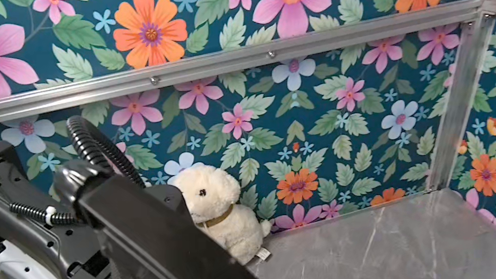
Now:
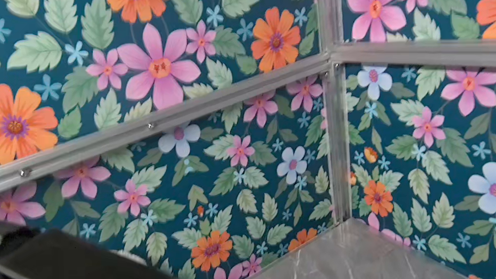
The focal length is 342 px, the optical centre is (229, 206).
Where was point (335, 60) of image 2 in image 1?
[486, 9]
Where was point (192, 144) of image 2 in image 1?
[304, 78]
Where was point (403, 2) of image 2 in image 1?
out of view
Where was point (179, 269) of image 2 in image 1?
[264, 197]
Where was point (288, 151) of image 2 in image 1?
[399, 104]
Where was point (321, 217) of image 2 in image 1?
[413, 180]
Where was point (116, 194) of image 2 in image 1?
[224, 115]
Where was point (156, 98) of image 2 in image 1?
[280, 25]
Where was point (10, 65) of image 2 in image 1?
out of view
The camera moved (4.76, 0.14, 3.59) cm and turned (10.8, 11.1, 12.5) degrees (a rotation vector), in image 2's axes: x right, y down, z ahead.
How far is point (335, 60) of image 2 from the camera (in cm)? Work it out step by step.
In image 1: (486, 9)
Lens distortion: small, but non-square pixels can throw off triangulation
Estimated depth ≈ 73.3 cm
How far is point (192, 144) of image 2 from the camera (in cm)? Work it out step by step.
In image 1: (304, 78)
Lens distortion: small, but non-square pixels can throw off triangulation
Estimated depth ≈ 68.4 cm
